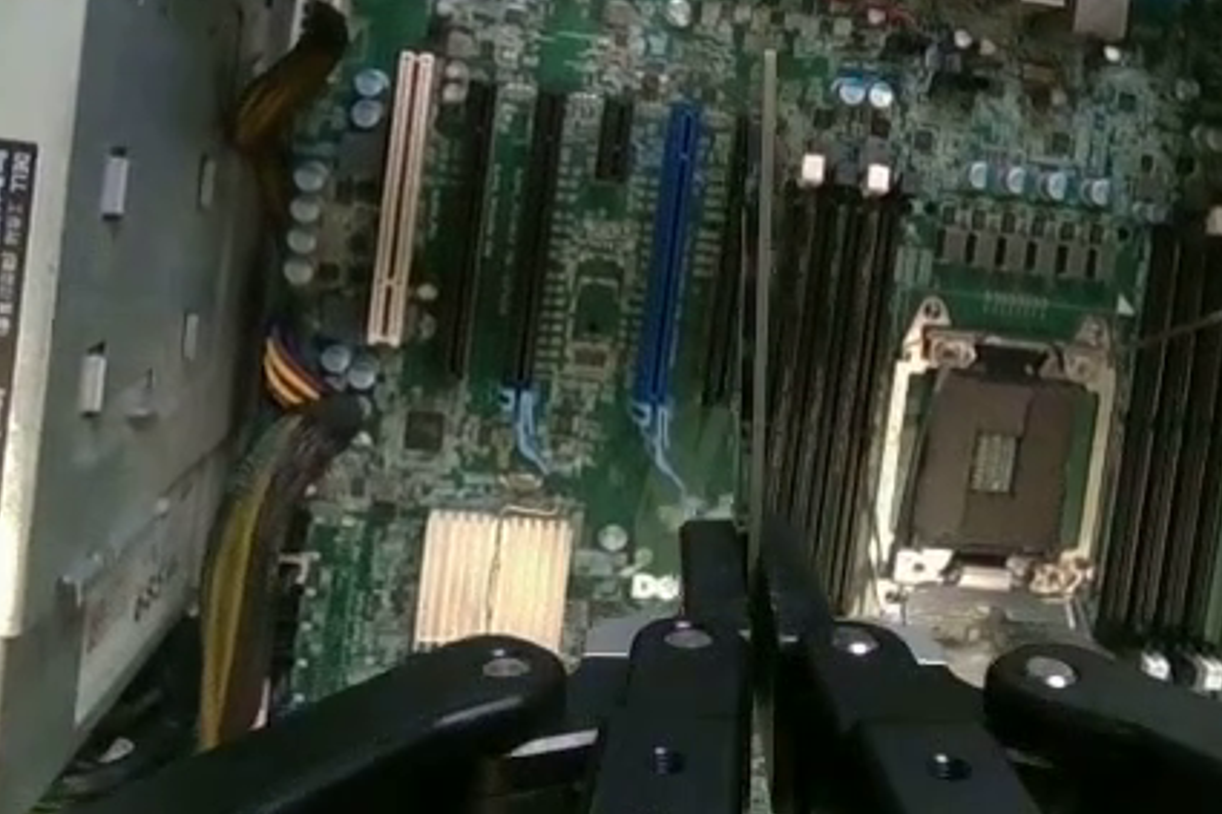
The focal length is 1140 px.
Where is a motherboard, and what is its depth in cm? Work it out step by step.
Pixel: (564, 156)
Edges: (278, 311), (1140, 320)
Size in pixels = √((1140 - 278)² + (320 - 311)²) = 862 px
True size ≈ 27.7 cm
Depth = focal length × true size / size in pixels = 1140 × 27.7 / 862 = 36.6 cm
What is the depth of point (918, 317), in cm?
36.6
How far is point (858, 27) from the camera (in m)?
0.36
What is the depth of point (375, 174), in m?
0.34
